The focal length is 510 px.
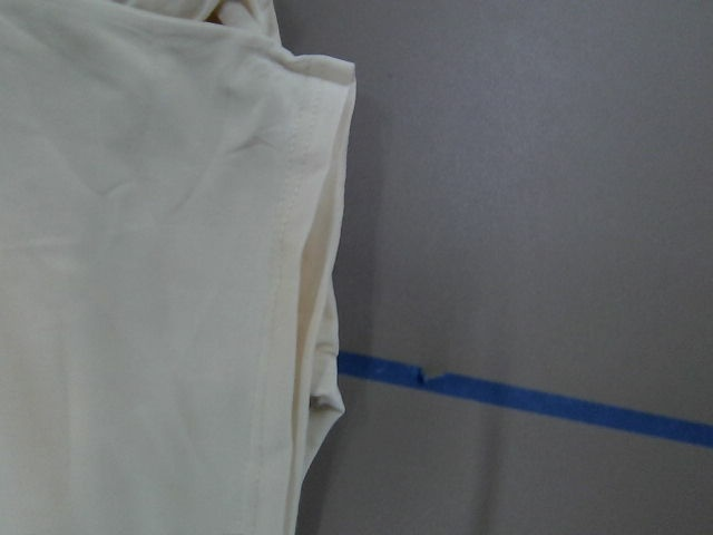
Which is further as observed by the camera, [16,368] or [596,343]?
[596,343]

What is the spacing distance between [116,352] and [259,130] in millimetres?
110

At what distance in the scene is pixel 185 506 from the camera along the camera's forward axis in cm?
20.4

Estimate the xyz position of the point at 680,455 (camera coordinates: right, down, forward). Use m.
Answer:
(0.144, 0.084, 0.229)

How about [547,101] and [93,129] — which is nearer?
[93,129]

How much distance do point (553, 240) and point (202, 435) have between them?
0.174 metres

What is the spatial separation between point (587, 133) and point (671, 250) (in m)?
0.068

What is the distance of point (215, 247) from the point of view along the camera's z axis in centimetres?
21.7

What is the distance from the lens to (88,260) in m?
0.213

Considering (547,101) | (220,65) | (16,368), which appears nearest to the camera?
(16,368)

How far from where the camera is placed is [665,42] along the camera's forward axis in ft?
0.853

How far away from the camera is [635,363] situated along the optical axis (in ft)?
0.763

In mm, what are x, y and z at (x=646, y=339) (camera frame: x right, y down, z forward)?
(132, 34, 235)

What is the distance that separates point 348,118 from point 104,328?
0.135 meters

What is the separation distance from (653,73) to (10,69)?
30.2 cm

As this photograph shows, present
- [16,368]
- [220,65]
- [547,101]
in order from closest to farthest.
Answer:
[16,368] < [220,65] < [547,101]

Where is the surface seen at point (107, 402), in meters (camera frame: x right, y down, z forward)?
(-0.101, 0.055, 0.207)

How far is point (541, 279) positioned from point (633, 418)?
7.3 cm

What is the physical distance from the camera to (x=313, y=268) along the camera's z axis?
0.214m

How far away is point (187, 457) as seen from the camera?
205 millimetres

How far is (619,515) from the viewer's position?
8.72 inches

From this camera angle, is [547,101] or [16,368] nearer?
[16,368]

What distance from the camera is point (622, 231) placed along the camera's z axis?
241mm
